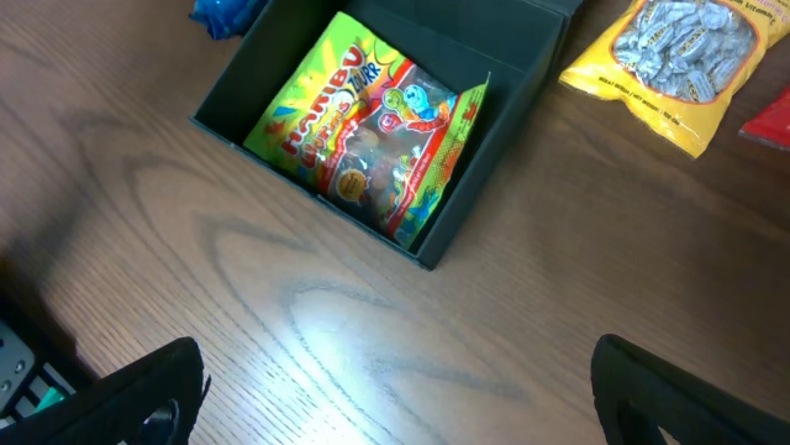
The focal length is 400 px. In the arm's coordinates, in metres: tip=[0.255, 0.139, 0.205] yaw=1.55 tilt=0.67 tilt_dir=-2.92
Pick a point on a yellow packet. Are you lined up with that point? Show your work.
Yellow packet: pixel (673, 59)
Going straight down, the gripper lands at: (446, 327)
Error right in the image: about 0.166 m
Error up in the image: about 0.185 m
Image right, in the arm's axes = (cos(yaw), sin(yaw)) = (cos(1.55), sin(1.55)) = (0.021, 1.000)
Image up, in the arm's axes = (-sin(yaw), cos(yaw)) = (-1.000, 0.021)
Move = error right * image right + error up * image up = 0.166 * (0.021, 1.000) + 0.185 * (-1.000, 0.021) = (-0.182, 0.170) m
New position = tip + move = (0.255, 0.139) + (-0.182, 0.170) = (0.073, 0.309) m
Length of the move = sqrt((-0.182)^2 + 0.170^2) = 0.249 m
Lined up (within 0.02 m)? 0.249 >= 0.02, so no
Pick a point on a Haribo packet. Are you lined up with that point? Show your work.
Haribo packet: pixel (363, 129)
Going straight down, the gripper lands at: (446, 327)
Error right in the image: about -0.058 m
Error up in the image: about 0.151 m
Image right, in the arm's axes = (cos(yaw), sin(yaw)) = (cos(1.55), sin(1.55)) = (0.021, 1.000)
Image up, in the arm's axes = (-sin(yaw), cos(yaw)) = (-1.000, 0.021)
Move = error right * image right + error up * image up = -0.058 * (0.021, 1.000) + 0.151 * (-1.000, 0.021) = (-0.152, -0.055) m
New position = tip + move = (0.255, 0.139) + (-0.152, -0.055) = (0.103, 0.084) m
Length of the move = sqrt((-0.152)^2 + (-0.055)^2) = 0.162 m
Lined up (within 0.02 m)? 0.162 >= 0.02, so no
